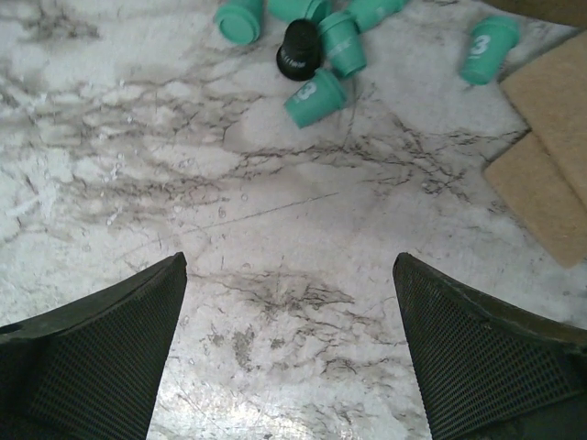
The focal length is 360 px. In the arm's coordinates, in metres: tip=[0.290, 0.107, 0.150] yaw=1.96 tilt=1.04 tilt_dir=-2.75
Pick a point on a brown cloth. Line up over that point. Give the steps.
Brown cloth: at (525, 176)
Going straight down, the gripper lands at: (290, 272)
Error right in the image ≈ 0.188 m
Error up in the image ≈ 0.074 m
Image right, in the arm's axes = (cos(yaw), sin(yaw)) = (cos(1.96), sin(1.96)) = (-0.379, 0.925)
Image up, in the arm's axes = (-sin(yaw), cos(yaw)) = (-0.925, -0.379)
Move = error right * image right + error up * image up = 0.188 * (-0.379, 0.925) + 0.074 * (-0.925, -0.379) = (-0.140, 0.146) m
Goal = tip + move = (0.290, 0.107) + (-0.140, 0.146) = (0.150, 0.253) m
Length of the move = sqrt((-0.140)^2 + 0.146^2) = 0.202 m
Lined up before the move (within 0.02 m)? 0.202 >= 0.02, so no
